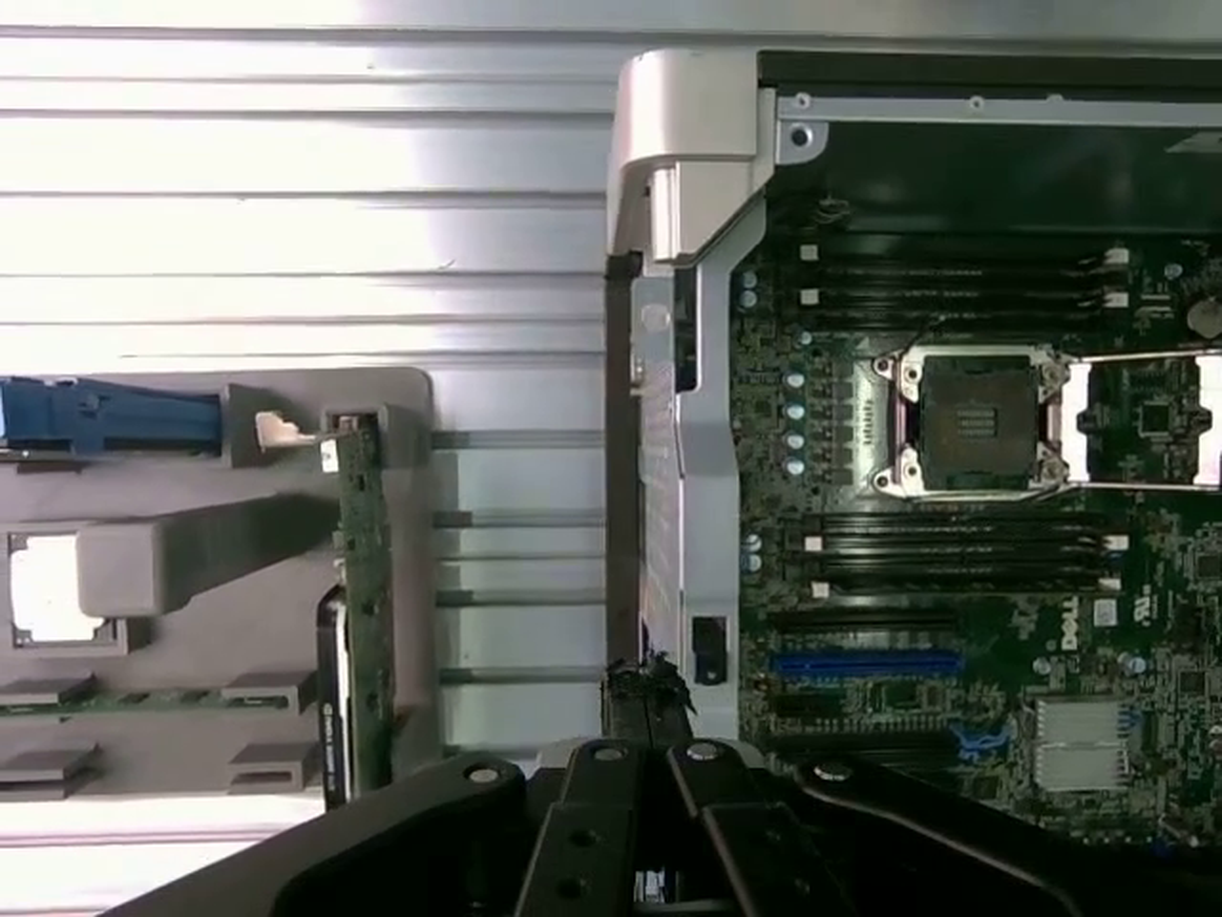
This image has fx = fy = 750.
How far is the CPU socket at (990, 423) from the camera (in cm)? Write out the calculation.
Actual size ≈ 8.1 cm
Edge pixels: (892, 423), (1058, 423)
Size in the image = 1058 - 892 = 166 px
Distance from the camera = focal length × actual size / size in the image = 750 × 8.1 / 166 = 36.6 cm
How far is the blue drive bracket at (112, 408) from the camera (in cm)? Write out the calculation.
Actual size ≈ 2.3 cm
Edge pixels: (111, 450), (113, 384)
Size in the image = √((113 - 111)² + (450 - 384)²) = 66 px
Distance from the camera = focal length × actual size / size in the image = 750 × 2.3 / 66 = 26.1 cm
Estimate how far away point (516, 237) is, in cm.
37.4
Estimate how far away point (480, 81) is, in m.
0.371
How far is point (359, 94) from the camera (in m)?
0.370
